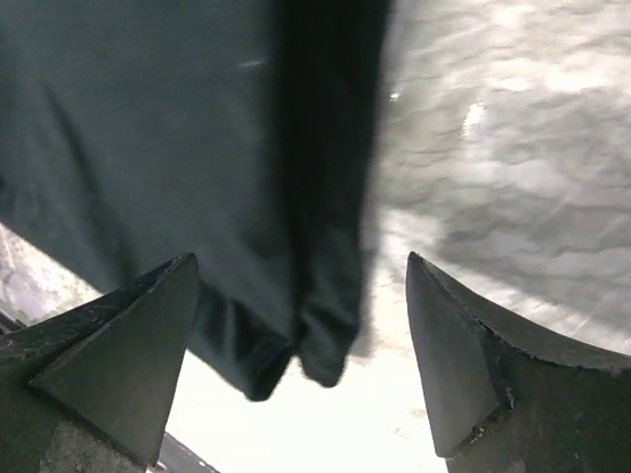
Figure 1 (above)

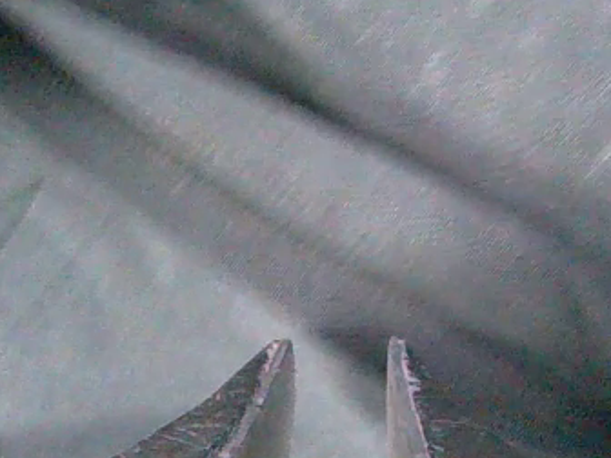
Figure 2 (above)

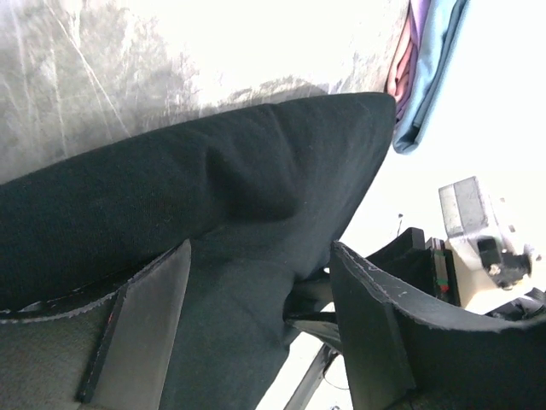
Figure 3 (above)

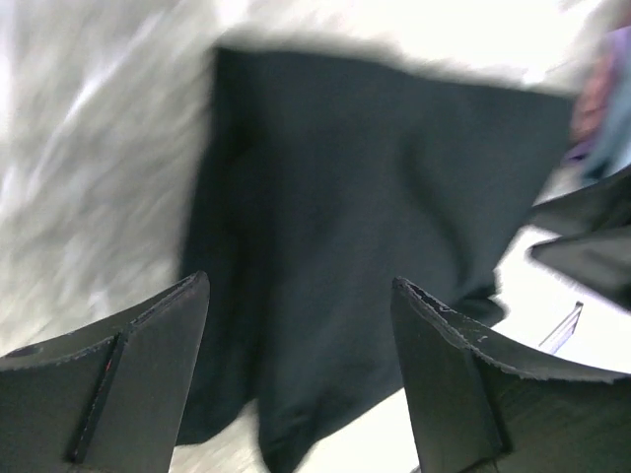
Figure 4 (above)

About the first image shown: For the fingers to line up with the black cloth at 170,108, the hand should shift 38 mm to the left.
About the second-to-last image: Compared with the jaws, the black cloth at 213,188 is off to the left.
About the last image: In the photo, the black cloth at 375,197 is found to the right of the gripper.
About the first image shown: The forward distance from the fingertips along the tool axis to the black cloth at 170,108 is 26 mm.
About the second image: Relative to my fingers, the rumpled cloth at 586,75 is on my right.
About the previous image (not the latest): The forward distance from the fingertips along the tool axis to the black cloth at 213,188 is 16 mm.
